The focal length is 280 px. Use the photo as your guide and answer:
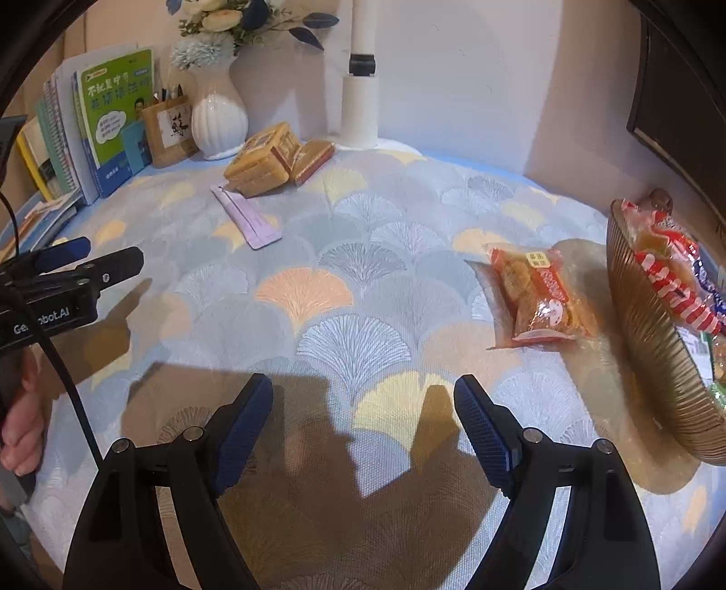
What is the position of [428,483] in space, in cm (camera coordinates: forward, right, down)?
(9.8, 2.8, 7.7)

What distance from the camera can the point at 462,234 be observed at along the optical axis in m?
0.21

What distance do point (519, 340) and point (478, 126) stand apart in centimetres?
34.6

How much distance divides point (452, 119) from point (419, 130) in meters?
0.05

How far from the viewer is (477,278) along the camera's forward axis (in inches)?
7.03

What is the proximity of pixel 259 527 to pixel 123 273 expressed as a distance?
0.16m

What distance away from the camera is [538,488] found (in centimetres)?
4.8

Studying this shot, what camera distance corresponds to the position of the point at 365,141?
0.32 meters

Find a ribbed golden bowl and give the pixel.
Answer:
(654, 317)

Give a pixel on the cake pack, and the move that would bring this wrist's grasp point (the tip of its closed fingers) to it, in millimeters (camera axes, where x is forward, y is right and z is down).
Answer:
[263,159], offset (80, -86, -161)

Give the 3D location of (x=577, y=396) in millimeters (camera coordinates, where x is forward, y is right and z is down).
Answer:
(118, 125, 54)

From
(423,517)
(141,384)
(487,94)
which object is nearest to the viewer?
(423,517)

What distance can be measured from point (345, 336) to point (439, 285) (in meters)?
0.07

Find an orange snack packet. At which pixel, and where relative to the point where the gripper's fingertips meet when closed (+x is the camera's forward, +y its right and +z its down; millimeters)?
(537, 295), offset (4, 97, -40)

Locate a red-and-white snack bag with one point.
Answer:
[668, 274]

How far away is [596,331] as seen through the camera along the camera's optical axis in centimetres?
14.8

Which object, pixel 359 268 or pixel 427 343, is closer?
pixel 427 343

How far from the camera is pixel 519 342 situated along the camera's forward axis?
14.5cm

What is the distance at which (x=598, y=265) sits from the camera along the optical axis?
20.0cm

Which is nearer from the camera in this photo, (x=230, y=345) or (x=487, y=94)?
(x=230, y=345)

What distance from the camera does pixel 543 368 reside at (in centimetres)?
13.3
